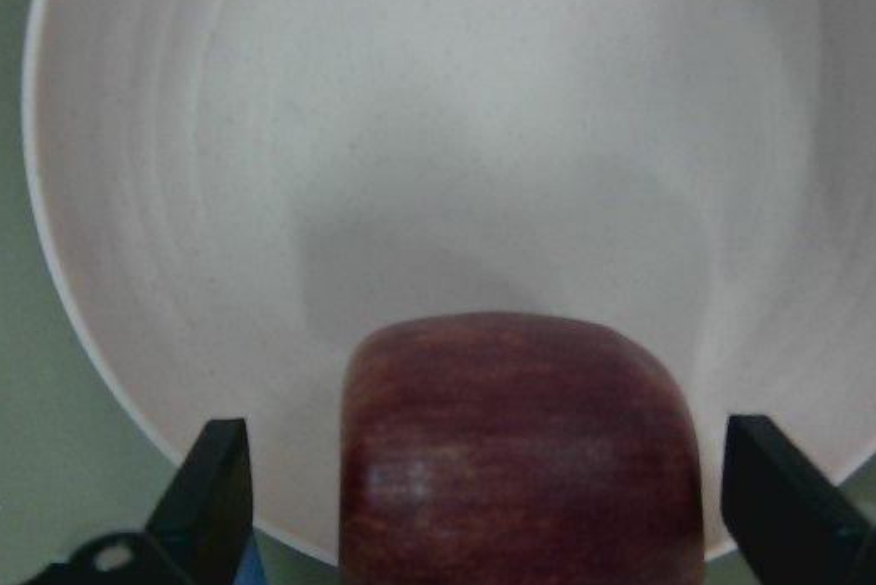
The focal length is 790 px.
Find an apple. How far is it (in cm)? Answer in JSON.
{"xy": [521, 503], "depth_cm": 12.0}
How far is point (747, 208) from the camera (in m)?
0.18
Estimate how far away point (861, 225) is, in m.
0.17
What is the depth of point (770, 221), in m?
0.18
